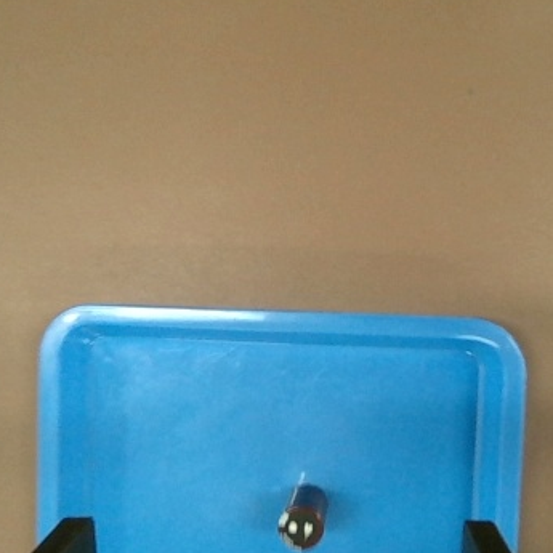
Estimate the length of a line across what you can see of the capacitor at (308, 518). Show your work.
Actual size ~ 2.8 cm
Edges: (286, 508), (325, 527)
Size in pixels = sqrt((325 - 286)**2 + (527 - 508)**2) = 43 px
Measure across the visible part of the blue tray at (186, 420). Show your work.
Actual size ~ 33.6 cm
Edges: (39, 493), (516, 510)
Size in pixels = sqrt((516 - 39)**2 + (510 - 493)**2) = 477 px
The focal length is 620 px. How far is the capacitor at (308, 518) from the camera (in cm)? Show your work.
Distance = focal length * actual size / size in pixels = 620 * 2.8 / 43 = 40.4 cm
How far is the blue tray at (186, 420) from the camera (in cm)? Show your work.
Distance = focal length * actual size / size in pixels = 620 * 33.6 / 477 = 43.7 cm
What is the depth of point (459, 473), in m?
0.45
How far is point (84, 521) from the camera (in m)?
0.14
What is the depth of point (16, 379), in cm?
46.4
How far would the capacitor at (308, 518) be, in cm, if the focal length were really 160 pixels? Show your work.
Distance = focal length * actual size / size in pixels = 160 * 2.8 / 43 = 10.4 cm
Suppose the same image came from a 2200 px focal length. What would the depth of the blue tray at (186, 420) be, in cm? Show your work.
Distance = focal length * actual size / size in pixels = 2200 * 33.6 / 477 = 155.0 cm
